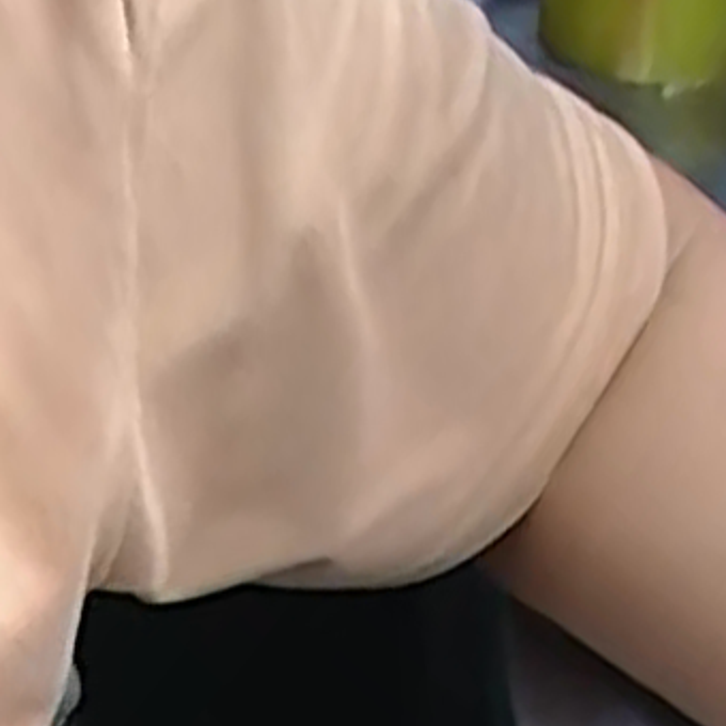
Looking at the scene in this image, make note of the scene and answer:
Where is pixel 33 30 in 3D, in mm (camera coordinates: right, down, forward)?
(-41, -41, 199)

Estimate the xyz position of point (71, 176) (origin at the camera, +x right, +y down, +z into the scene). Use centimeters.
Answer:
(-3.8, -2.4, 20.2)

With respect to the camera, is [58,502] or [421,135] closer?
[58,502]

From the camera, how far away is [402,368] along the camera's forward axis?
286 millimetres

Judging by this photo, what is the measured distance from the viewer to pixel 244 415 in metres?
0.267

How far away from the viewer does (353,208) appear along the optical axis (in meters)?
0.262

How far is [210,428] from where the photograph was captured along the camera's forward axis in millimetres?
266

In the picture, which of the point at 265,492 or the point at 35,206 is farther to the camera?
the point at 265,492

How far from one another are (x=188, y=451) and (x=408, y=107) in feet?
0.237

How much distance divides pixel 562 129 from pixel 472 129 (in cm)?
4.0

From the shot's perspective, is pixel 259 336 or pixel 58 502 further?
pixel 259 336

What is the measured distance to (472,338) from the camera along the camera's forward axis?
29.7 cm

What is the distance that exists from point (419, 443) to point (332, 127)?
0.071 m

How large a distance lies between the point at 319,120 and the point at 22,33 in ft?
0.211

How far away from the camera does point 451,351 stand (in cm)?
29.4

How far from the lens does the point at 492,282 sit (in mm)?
298

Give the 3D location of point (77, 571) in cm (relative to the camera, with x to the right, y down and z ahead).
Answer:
(-4.1, 3.0, 21.6)

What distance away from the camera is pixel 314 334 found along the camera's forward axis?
0.265 meters

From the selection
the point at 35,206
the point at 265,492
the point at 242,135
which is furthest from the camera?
the point at 265,492

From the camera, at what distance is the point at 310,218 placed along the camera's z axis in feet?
0.830

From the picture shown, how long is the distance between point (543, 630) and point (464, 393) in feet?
0.280

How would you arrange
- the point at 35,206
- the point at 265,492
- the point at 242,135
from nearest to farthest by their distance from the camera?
the point at 35,206, the point at 242,135, the point at 265,492

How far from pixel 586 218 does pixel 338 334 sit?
0.250ft
